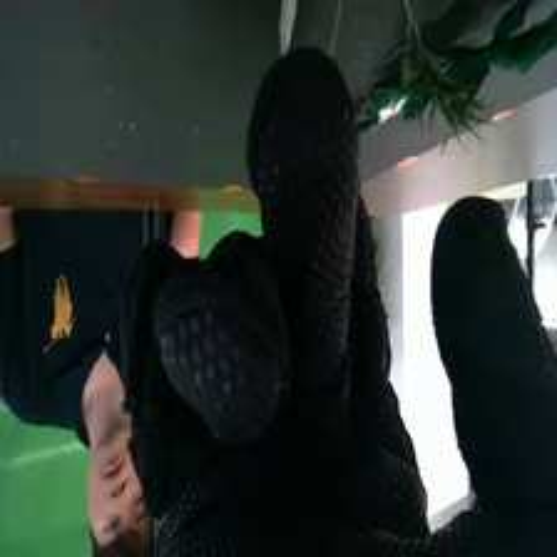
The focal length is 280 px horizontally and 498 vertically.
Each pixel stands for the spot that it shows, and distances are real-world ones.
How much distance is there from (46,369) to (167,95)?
70.0cm

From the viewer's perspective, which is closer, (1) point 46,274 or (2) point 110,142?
(2) point 110,142

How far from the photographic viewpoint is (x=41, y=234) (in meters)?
0.627

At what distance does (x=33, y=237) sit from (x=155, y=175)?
55.1 centimetres

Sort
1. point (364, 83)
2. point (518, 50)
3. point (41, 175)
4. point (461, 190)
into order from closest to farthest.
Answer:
point (518, 50) < point (364, 83) < point (41, 175) < point (461, 190)

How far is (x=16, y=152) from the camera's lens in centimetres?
21.1

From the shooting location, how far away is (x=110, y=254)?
2.196ft

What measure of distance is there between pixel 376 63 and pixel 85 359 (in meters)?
0.768

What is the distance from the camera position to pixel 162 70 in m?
0.147

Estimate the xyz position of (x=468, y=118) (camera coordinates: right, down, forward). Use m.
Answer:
(0.103, -0.049, 0.153)

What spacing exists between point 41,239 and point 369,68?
0.756 metres

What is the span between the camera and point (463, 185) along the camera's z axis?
0.408m

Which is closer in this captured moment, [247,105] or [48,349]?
[247,105]

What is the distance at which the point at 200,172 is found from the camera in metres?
0.279

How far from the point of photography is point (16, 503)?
110.8 cm

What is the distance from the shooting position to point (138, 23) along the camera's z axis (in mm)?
121

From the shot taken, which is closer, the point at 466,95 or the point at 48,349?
the point at 466,95

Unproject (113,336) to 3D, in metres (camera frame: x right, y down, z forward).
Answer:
(-0.422, 0.085, 0.701)

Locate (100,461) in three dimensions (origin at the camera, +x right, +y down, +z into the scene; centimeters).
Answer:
(-44.3, 25.5, 68.3)

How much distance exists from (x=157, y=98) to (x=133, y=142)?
0.060m

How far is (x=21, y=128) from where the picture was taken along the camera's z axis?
7.15 inches

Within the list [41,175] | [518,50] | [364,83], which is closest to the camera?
[518,50]

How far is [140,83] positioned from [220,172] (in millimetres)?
129
